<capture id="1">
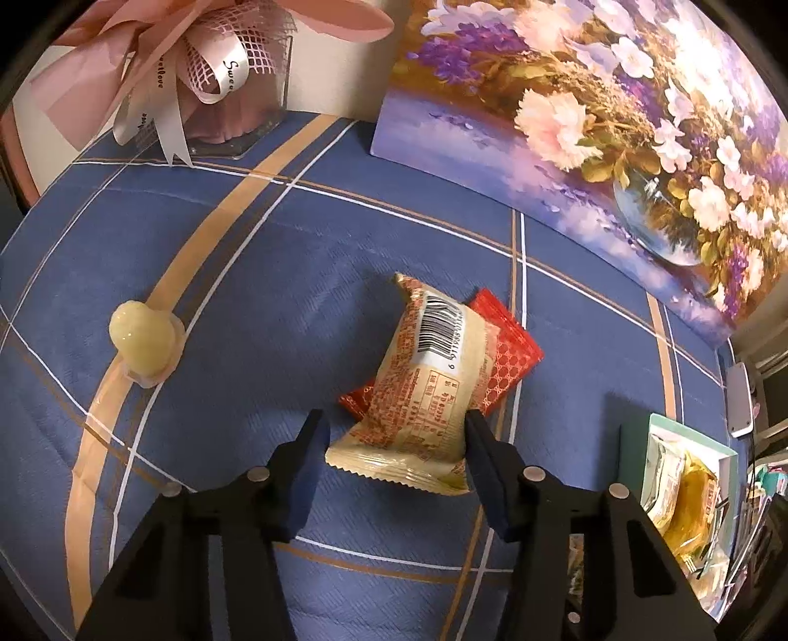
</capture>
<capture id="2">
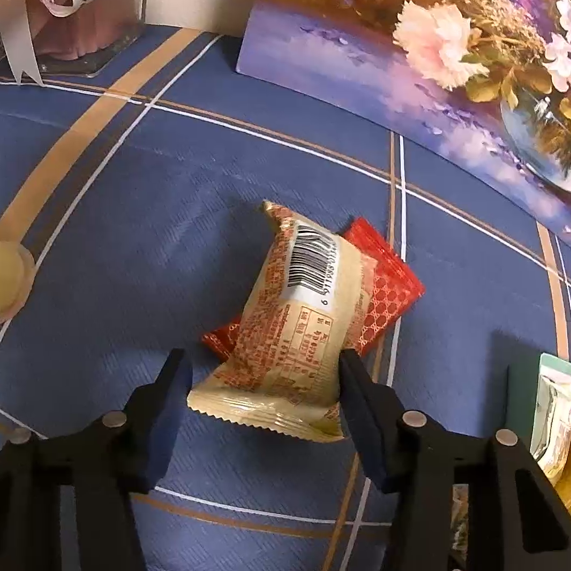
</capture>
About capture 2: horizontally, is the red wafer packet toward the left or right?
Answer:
Right.
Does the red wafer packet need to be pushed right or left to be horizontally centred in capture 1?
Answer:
Left.
